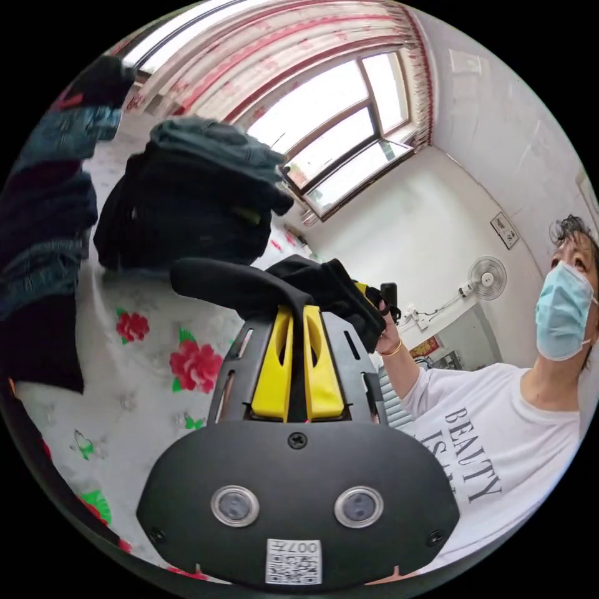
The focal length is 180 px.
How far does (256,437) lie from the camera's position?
0.046 meters

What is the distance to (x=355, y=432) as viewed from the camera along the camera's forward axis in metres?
0.047

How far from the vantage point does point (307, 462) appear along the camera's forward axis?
0.040 metres

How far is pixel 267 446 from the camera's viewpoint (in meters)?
0.043

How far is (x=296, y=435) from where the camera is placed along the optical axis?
0.157 feet

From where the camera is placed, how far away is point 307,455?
1.63 inches

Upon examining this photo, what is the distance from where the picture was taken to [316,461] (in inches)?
1.57
